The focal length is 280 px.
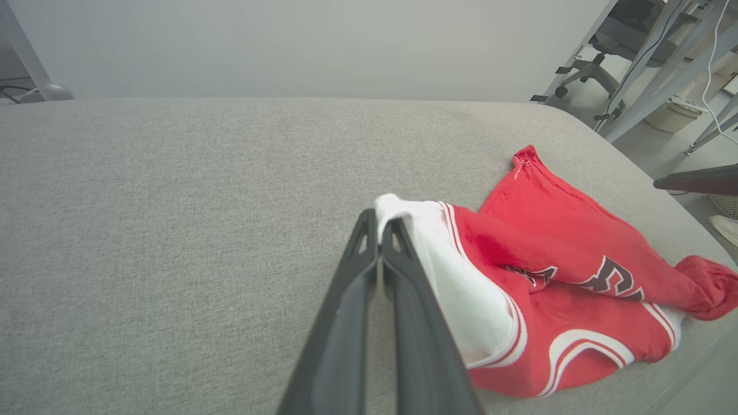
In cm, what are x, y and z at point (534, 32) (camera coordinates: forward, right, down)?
(61.9, 37.4, -37.4)

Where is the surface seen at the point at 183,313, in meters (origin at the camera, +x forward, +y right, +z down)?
(0.185, -0.124, 0.078)

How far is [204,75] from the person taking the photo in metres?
0.516

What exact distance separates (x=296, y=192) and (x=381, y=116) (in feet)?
0.651

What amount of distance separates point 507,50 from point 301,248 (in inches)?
26.44

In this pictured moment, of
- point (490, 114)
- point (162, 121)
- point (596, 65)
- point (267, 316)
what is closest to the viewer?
point (267, 316)

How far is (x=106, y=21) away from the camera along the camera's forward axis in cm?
41.4

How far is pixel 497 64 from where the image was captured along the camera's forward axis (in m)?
0.664

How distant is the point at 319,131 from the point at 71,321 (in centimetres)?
27.2

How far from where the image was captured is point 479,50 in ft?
2.034

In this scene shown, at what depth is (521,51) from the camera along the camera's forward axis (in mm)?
649

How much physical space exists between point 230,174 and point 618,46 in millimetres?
1770

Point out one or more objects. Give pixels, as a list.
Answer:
- T-shirt [548,242]

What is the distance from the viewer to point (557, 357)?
214 millimetres

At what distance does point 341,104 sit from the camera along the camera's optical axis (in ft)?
1.347

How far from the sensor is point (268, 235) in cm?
23.5

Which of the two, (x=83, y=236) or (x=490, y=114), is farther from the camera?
(x=490, y=114)

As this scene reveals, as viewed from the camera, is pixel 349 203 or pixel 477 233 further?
pixel 349 203
